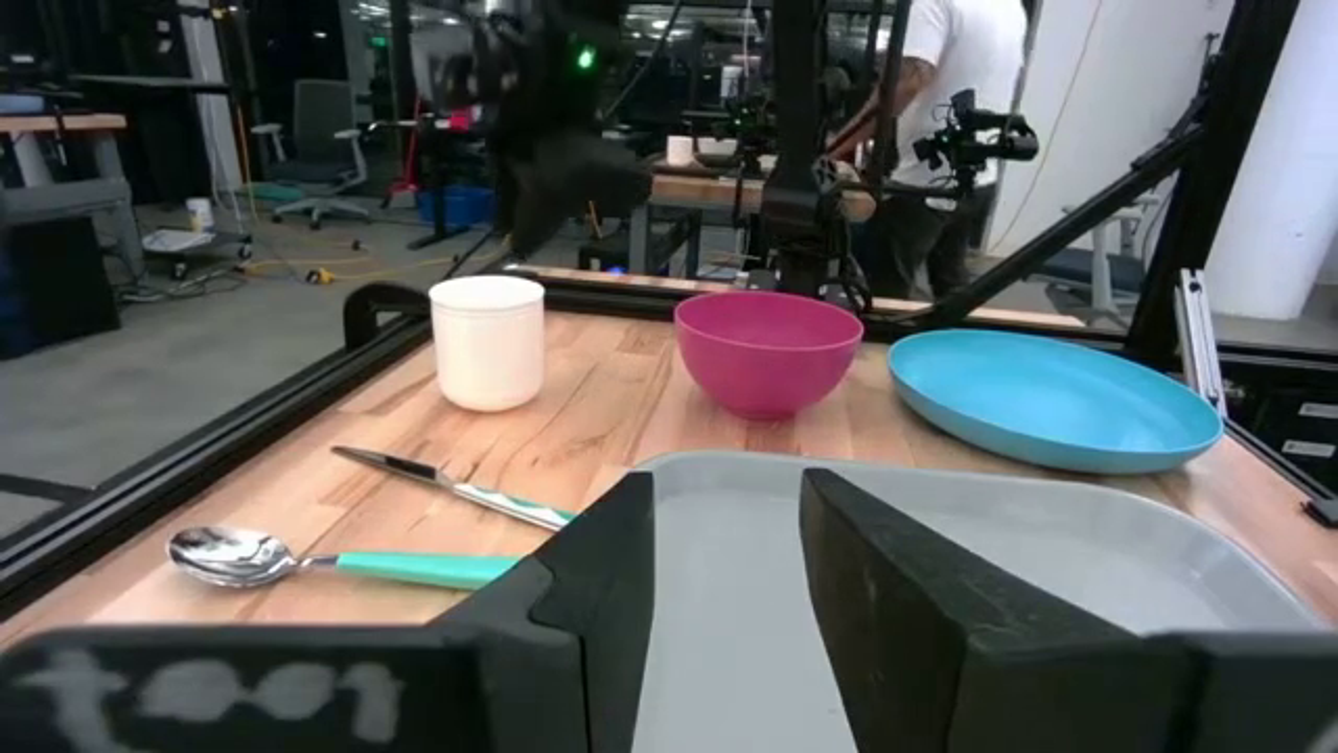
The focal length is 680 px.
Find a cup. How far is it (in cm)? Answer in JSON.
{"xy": [490, 304], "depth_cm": 53.3}
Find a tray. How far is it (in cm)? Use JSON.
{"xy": [1117, 553], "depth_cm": 39.6}
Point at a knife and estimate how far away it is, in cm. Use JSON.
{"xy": [540, 515], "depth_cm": 39.1}
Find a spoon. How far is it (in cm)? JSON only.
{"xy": [235, 557], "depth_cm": 32.8}
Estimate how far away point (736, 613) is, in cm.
33.4
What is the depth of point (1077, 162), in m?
3.44
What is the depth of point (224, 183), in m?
4.21
